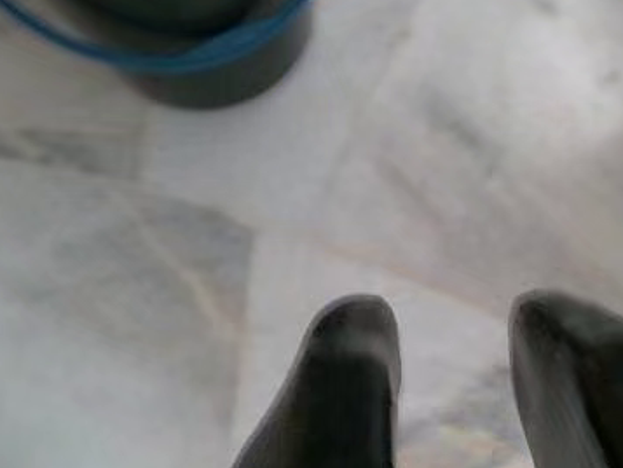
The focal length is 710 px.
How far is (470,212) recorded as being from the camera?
705mm

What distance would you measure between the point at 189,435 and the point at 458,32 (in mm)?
489

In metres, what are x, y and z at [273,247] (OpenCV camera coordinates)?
(-0.037, 0.014, 0.713)

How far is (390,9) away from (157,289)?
0.375 meters

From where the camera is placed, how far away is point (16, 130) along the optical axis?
76.3cm

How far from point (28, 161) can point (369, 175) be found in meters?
0.343

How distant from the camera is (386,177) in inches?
28.38

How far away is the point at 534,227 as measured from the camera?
2.284 feet

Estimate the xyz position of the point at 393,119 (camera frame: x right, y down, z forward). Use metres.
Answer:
(0.085, -0.116, 0.735)

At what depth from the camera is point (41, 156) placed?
754 mm

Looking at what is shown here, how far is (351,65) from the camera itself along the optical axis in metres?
0.752

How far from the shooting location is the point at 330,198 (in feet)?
2.365

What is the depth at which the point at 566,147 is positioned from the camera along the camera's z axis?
0.714 metres

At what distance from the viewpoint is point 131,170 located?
74.3 cm

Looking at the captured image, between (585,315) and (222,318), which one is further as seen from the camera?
(222,318)

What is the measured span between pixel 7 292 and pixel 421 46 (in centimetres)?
48.3

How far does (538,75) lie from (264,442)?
28.84 inches

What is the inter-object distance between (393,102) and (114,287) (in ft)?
1.099

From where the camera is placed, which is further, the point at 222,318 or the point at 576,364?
the point at 222,318

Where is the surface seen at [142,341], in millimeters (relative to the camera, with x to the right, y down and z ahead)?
(-163, 105, 700)

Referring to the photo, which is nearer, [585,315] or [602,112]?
[585,315]
